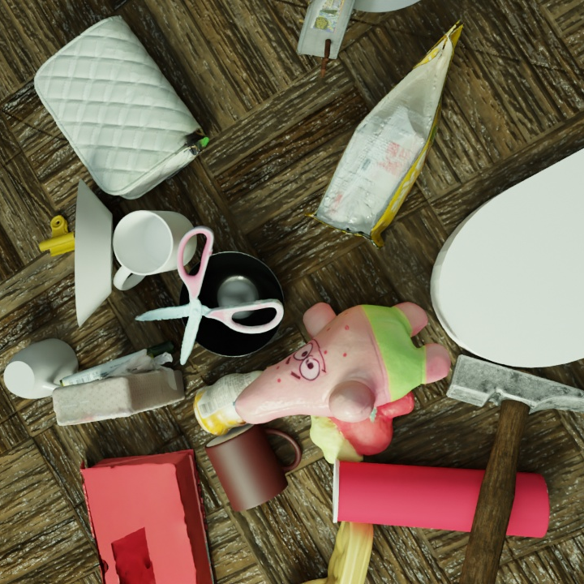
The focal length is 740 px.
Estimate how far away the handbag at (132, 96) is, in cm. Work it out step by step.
Edge pixels: (69, 41), (164, 180)
Real size across the view ≈ 20.3 cm
Size in the image = √((164 - 69)² + (180 - 41)²) = 168 px
Depth = focal length · real size / size in the image = 740 · 20.3 / 168 = 89.4 cm
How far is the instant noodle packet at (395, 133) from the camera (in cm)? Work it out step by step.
Edge pixels: (459, 21), (350, 233)
Real size across the view ≈ 24.3 cm
Size in the image = √((459 - 350)² + (233 - 21)²) = 238 px
Depth = focal length · real size / size in the image = 740 · 24.3 / 238 = 75.6 cm
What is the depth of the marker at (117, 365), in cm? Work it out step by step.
Edge pixels: (60, 385), (173, 349)
Real size across the view ≈ 14.7 cm
Size in the image = √((173 - 60)² + (385 - 349)²) = 119 px
Depth = focal length · real size / size in the image = 740 · 14.7 / 119 = 91.4 cm
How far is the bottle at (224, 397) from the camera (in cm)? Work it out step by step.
Edge pixels: (193, 405), (262, 372)
Real size across the view ≈ 9.1 cm
Size in the image = √((262 - 193)² + (405 - 372)²) = 76 px
Depth = focal length · real size / size in the image = 740 · 9.1 / 76 = 88.6 cm
